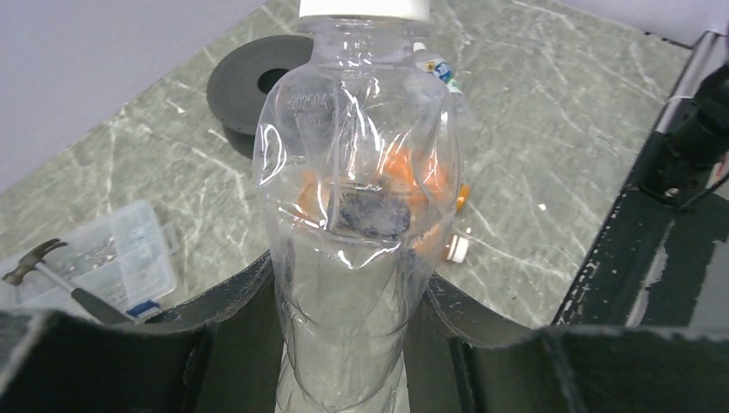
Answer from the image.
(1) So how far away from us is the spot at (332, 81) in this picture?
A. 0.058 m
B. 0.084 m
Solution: B
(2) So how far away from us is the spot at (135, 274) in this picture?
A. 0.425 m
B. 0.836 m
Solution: A
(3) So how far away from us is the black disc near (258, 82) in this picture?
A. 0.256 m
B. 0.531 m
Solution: B
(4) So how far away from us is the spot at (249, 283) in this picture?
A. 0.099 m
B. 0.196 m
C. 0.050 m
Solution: A
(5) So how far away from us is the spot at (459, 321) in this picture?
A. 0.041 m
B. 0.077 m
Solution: B
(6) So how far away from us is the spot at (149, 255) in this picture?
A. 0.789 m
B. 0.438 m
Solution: B
